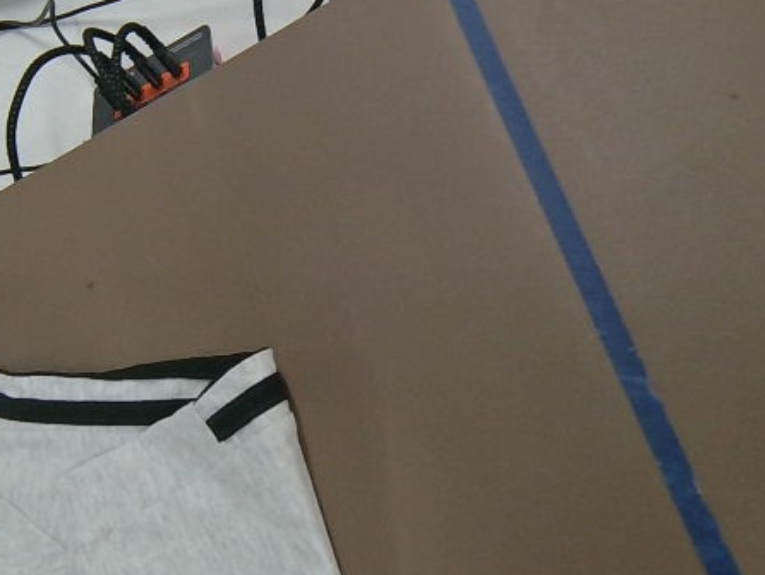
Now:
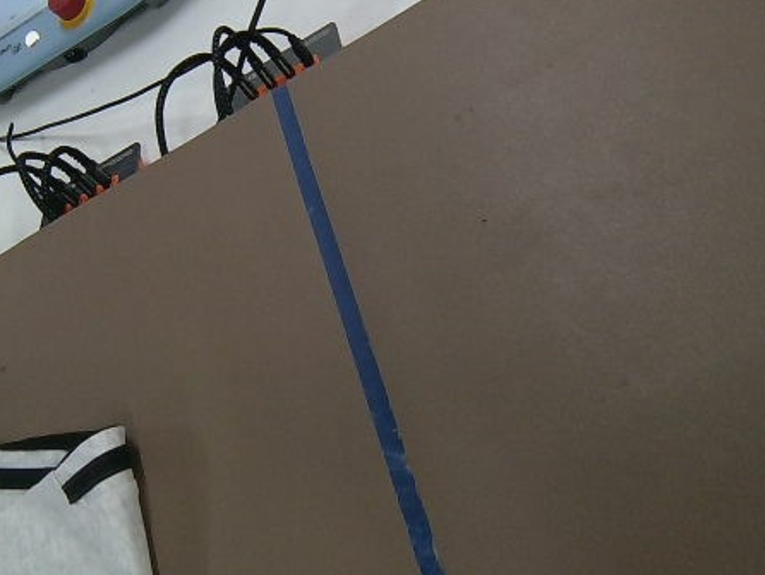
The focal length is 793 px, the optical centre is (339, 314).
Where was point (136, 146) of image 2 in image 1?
[205, 29]
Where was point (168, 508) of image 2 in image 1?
[333, 445]
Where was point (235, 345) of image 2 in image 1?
[404, 252]
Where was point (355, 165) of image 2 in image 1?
[548, 34]
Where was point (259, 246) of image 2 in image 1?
[426, 133]
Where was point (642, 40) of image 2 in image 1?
out of view
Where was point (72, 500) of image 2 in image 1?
[222, 437]
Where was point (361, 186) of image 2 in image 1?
[557, 59]
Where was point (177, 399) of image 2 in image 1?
[331, 316]
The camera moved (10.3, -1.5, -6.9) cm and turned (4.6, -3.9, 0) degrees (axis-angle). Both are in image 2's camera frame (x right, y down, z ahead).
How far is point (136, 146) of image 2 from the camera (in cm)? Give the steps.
In image 1: (205, 29)
Lens distortion: small
With the camera's turn undone = (205, 29) rotated by (-4.6, 3.9, 0) degrees = (263, 101)
Shift in x = 263 - 136 = 127 px
Pixels from centre = 263 - 339 = -76 px
Depth = (focal length * move right - pixels from centre * move ahead) / shift = (793 * 10.3 - (-76) * (-6.9)) / 127 = (8167.9 - 524.4) / 127 = 7643.5 / 127 = 60.2 cm
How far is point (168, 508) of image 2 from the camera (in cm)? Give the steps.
In image 1: (333, 445)
Lens distortion: small
With the camera's turn undone = (333, 445) rotated by (-4.6, 3.9, 0) degrees = (387, 512)
Shift in x = 387 - 168 = 219 px
Pixels from centre = 387 - 339 = 48 px
Depth = (focal length * move right - pixels from centre * move ahead) / shift = (793 * 10.3 - 48 * (-6.9)) / 219 = (8167.9 - (-331.2)) / 219 = 8499.1 / 219 = 38.8 cm
